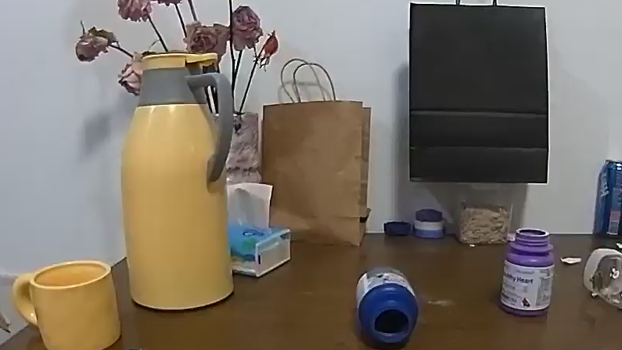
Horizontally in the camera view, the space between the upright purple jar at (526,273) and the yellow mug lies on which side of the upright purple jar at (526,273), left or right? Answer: left
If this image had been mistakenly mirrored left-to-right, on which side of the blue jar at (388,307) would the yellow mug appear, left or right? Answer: right
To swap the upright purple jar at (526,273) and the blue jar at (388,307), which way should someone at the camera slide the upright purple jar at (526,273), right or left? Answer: left
